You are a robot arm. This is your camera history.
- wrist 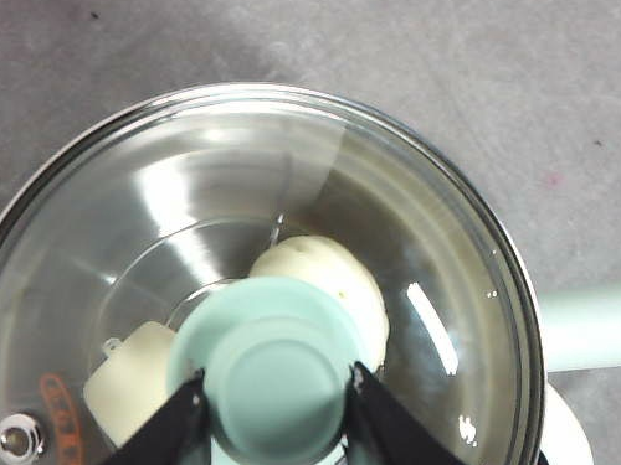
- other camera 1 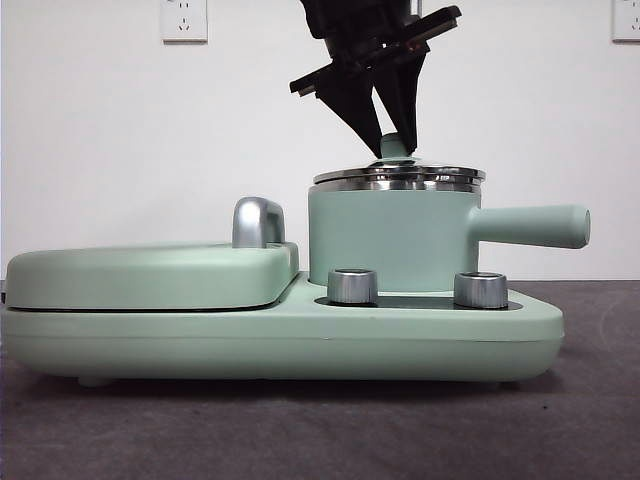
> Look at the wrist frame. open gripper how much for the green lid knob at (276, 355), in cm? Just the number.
3.8
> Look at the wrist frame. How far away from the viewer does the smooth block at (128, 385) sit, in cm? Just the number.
17.0
